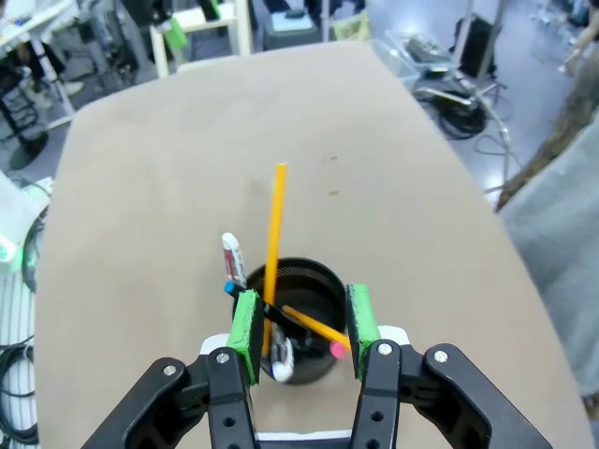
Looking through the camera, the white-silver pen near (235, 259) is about 21.6 centimetres away.
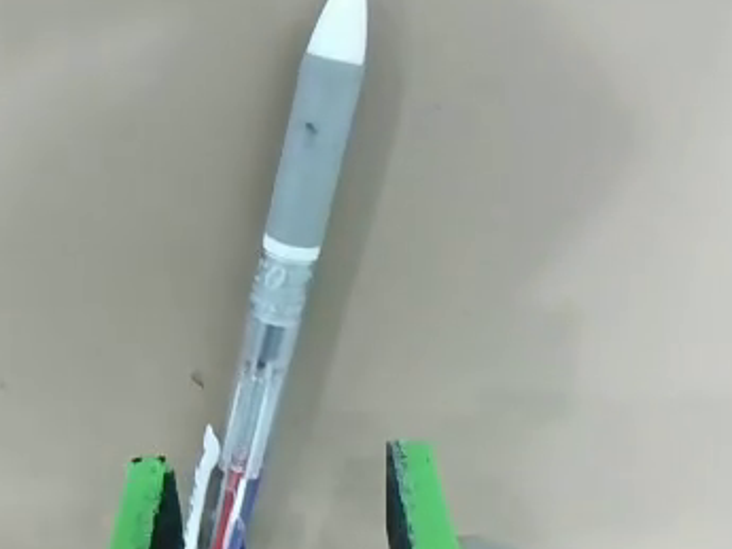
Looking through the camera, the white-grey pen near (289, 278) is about 14.5 centimetres away.
